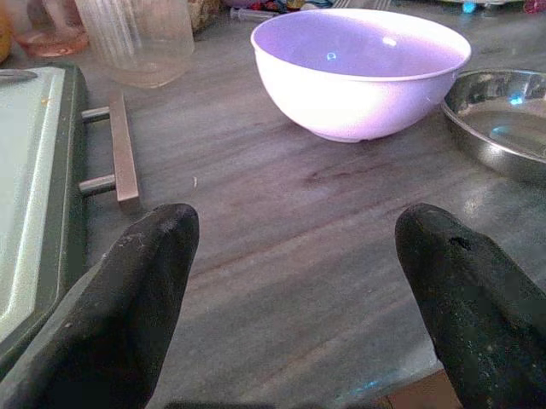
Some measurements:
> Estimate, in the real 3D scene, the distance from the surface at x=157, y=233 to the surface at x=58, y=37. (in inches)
It comes to 15.8 in.
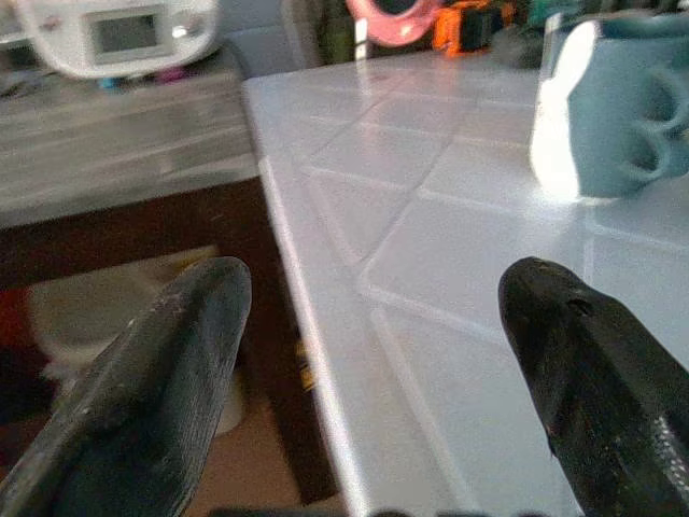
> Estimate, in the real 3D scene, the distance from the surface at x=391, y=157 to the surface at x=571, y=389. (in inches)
It comes to 12.0 in.
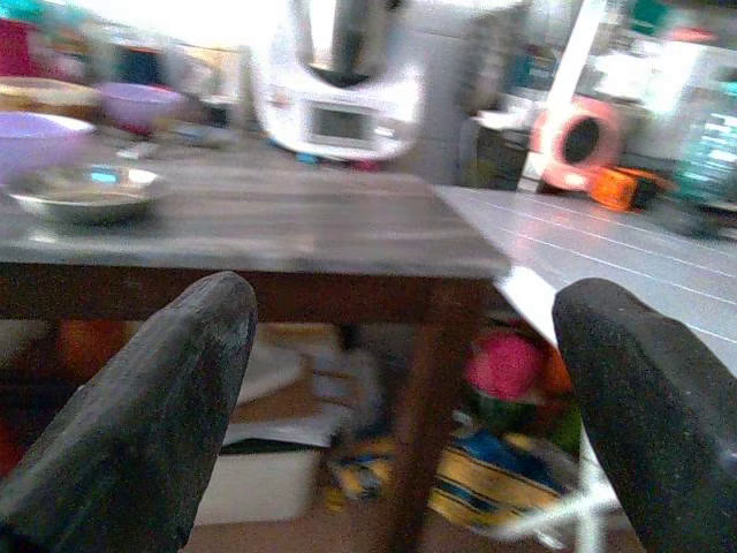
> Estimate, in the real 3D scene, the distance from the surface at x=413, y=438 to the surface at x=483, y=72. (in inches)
It comes to 28.4 in.
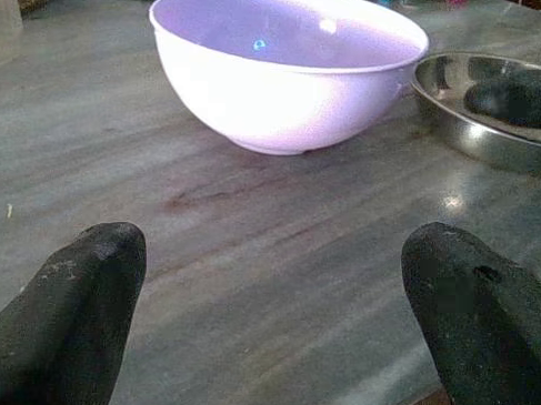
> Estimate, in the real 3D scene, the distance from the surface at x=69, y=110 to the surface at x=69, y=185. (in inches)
It comes to 3.0 in.
